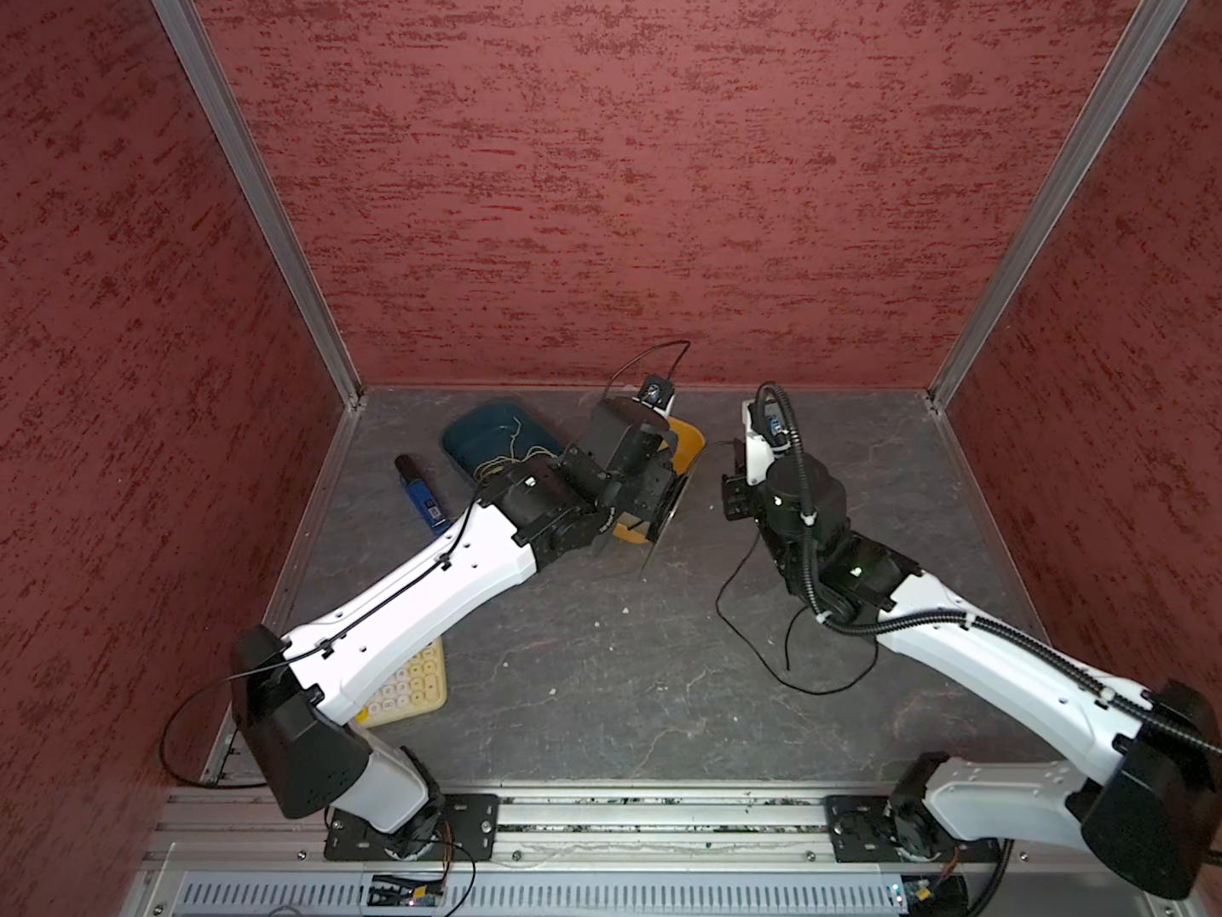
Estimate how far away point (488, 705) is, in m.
0.86
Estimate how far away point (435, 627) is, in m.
0.47
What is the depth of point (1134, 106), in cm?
81.3
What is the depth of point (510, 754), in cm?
82.4
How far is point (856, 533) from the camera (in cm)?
60.9
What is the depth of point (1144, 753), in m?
0.41
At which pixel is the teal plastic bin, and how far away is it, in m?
(486, 435), 1.149 m
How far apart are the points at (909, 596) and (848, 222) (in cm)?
67.1
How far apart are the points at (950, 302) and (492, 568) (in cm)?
100.2
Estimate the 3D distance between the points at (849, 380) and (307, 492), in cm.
107.3
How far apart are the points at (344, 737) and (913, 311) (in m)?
1.10
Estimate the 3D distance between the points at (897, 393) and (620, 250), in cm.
63.4
